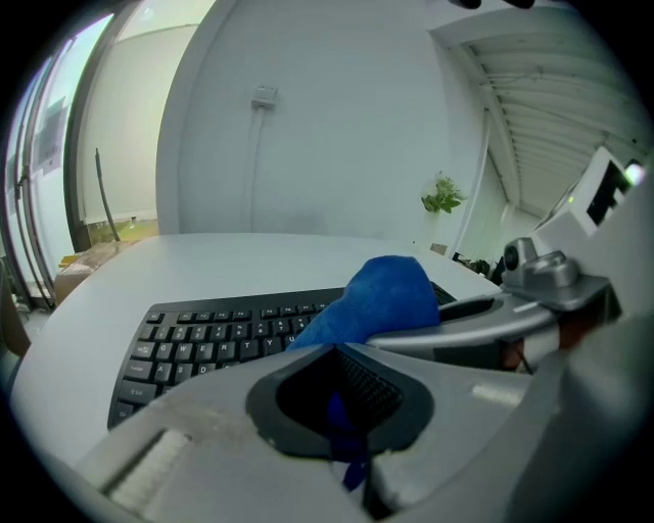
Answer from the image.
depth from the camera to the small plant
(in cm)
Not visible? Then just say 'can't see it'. 42.3 centimetres
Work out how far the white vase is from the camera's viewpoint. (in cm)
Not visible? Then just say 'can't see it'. can't see it
